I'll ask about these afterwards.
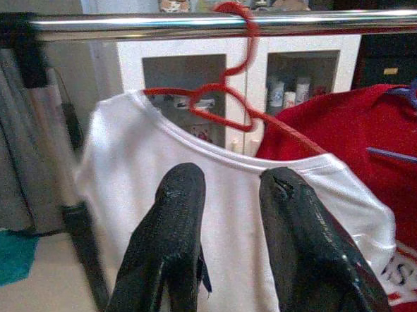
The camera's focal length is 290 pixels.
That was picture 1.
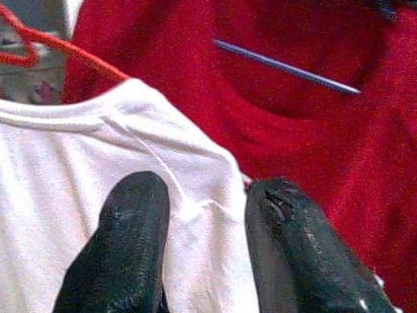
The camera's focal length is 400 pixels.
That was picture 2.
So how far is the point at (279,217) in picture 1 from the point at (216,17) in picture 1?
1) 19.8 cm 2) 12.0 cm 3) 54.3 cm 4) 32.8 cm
1) 19.8 cm
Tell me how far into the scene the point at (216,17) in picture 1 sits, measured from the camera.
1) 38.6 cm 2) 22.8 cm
2) 22.8 cm
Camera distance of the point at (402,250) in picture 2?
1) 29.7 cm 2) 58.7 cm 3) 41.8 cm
3) 41.8 cm
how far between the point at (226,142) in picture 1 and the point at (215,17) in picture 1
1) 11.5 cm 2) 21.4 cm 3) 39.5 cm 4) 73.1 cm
4) 73.1 cm
